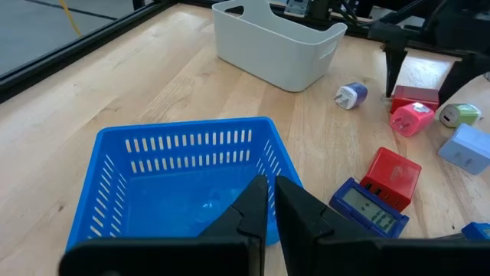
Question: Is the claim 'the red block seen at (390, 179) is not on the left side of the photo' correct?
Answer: yes

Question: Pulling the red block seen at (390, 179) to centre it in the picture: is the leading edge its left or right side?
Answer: left

